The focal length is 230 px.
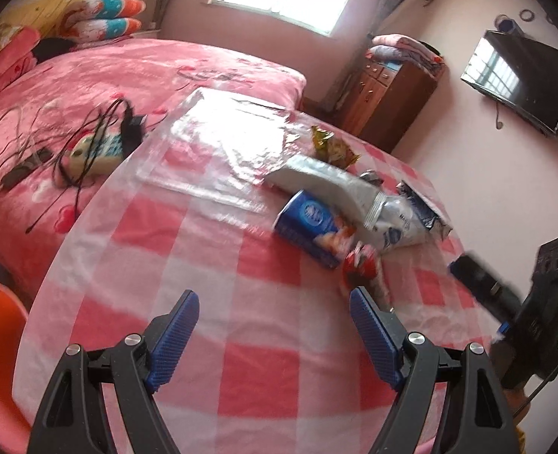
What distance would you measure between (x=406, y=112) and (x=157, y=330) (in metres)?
1.790

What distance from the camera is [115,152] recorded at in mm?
311

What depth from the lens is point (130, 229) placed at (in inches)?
6.73

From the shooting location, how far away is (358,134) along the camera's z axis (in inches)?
60.48

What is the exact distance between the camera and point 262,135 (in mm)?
345

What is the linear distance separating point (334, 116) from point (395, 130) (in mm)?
1049

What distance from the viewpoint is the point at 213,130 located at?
1.020 ft

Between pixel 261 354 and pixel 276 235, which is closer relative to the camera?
pixel 261 354

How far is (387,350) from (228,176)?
0.234m

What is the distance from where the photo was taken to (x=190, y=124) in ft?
0.996

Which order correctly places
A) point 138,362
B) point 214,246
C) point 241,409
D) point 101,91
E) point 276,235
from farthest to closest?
point 101,91 > point 276,235 > point 214,246 > point 241,409 > point 138,362

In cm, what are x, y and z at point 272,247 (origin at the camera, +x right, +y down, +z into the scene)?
(-0.6, 1.9, 21.4)

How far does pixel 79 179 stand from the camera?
276 mm

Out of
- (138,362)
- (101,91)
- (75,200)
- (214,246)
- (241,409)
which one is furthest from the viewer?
(101,91)

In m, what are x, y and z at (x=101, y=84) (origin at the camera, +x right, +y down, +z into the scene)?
(-0.615, -0.502, 0.512)

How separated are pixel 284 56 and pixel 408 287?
263.3 cm

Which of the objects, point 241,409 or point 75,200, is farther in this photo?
point 75,200

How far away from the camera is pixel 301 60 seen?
2052 millimetres

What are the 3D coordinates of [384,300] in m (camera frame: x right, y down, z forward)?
(0.084, 0.057, 0.164)

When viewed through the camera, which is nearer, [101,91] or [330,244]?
[330,244]

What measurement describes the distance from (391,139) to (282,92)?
1055 millimetres

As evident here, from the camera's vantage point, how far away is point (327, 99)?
2.295m

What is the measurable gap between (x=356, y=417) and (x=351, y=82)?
2.654 m
